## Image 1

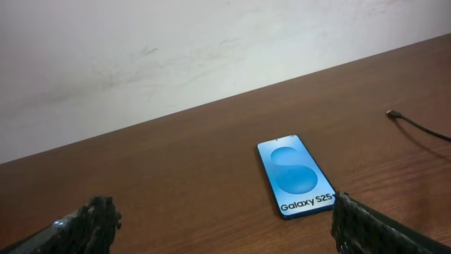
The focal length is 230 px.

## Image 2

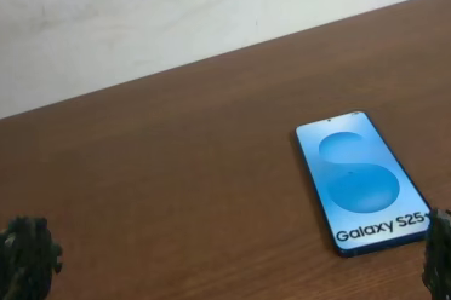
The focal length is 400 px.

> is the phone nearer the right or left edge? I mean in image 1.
right
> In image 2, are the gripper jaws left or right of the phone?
left
